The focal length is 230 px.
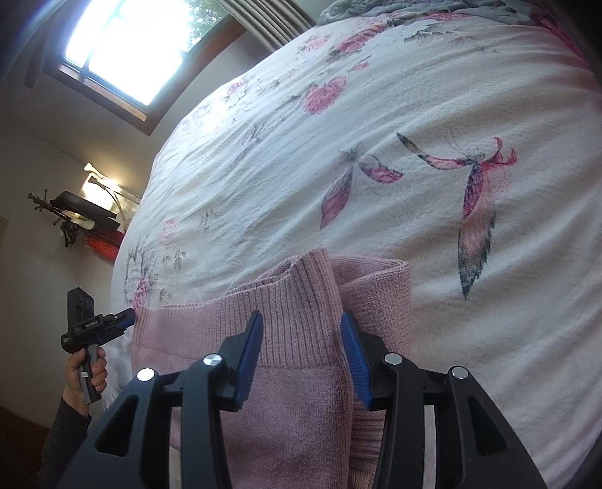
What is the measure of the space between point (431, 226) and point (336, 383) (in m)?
0.126

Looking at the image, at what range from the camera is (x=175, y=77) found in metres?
1.218

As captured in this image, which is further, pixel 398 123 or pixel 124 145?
pixel 124 145

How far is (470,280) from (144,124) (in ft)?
8.115

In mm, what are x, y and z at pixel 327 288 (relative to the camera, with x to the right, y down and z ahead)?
(18, 21, 153)

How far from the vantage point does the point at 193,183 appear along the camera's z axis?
488 millimetres

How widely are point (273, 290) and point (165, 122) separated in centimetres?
223.3

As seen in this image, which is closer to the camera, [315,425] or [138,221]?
[315,425]

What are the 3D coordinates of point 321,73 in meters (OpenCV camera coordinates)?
(0.038, -0.332, 0.322)

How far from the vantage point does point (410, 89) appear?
173 mm

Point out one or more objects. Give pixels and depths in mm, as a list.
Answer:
- folded sleeve (380, 286): 140 mm

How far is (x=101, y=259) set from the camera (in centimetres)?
180.4

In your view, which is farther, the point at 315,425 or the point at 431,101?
the point at 431,101

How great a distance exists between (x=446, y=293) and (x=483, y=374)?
63 mm

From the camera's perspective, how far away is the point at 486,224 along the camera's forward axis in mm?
122

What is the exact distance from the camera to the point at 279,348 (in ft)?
0.542

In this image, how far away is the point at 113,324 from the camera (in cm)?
33.9

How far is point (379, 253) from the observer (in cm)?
16.7
